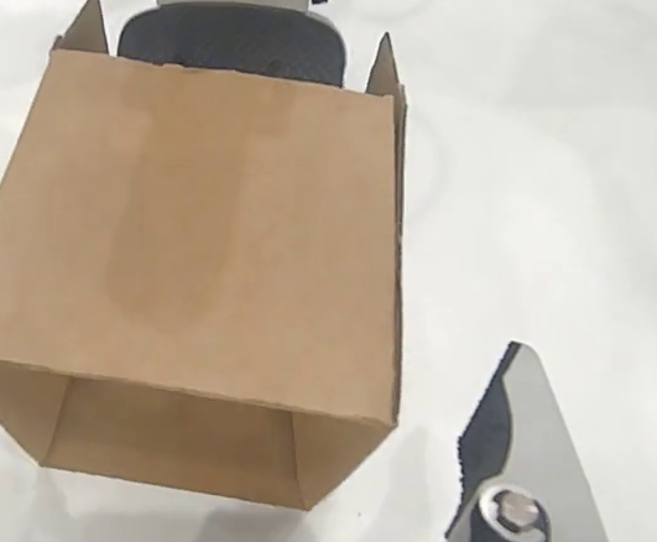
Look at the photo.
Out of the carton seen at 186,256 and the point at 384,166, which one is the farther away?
the point at 384,166
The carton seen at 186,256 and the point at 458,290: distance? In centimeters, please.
around 13.0 centimeters
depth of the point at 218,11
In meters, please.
around 0.147 meters
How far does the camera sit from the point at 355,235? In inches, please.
around 4.8 inches
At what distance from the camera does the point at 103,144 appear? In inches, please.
around 4.8 inches
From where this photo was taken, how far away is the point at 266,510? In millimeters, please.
around 165 millimeters
